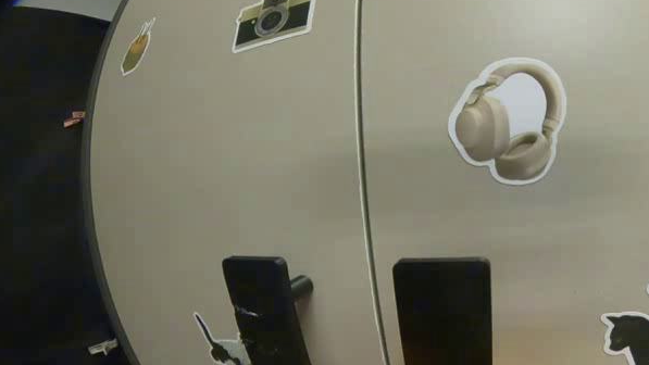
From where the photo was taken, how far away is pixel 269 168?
0.531ft

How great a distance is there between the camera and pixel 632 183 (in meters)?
0.090

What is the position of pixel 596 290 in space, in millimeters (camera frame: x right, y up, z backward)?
(101, -46, -95)

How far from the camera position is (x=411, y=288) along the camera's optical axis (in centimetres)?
9.7

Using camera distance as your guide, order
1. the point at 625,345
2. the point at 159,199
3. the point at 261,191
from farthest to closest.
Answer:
the point at 159,199 > the point at 261,191 > the point at 625,345

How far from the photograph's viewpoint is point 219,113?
0.587ft

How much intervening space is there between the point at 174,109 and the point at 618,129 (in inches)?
9.00

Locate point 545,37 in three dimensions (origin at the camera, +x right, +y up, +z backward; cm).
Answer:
(7.9, 7.0, -10.6)

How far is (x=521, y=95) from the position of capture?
11.1 centimetres

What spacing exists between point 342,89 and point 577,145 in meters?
0.098

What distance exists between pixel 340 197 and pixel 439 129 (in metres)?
0.051

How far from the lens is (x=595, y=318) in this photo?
3.72 inches

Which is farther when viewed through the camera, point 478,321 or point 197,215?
point 197,215

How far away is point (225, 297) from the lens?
0.180 metres

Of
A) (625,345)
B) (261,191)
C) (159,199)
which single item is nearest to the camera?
(625,345)

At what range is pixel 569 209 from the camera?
0.102 m

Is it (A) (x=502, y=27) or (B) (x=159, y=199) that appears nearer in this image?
(A) (x=502, y=27)

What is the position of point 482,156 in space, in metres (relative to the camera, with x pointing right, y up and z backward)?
(0.057, 0.012, -0.118)

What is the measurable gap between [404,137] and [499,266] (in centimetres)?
6.8

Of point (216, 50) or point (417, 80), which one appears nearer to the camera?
point (417, 80)

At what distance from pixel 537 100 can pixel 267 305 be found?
0.433ft

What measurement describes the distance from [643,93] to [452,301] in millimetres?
116

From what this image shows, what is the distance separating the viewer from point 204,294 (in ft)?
0.618
